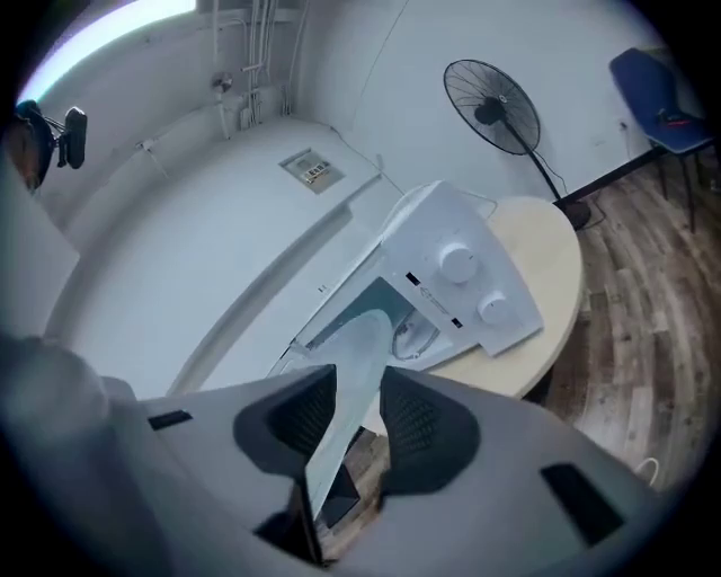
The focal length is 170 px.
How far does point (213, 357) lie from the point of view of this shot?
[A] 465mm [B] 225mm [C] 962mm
C
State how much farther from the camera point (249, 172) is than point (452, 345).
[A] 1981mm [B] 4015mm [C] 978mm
C
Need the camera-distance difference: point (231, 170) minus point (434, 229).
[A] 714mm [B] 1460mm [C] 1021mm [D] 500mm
C
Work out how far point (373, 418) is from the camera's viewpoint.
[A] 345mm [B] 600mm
A
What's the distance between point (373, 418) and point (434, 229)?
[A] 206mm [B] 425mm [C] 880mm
B
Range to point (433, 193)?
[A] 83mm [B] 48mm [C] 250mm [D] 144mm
D
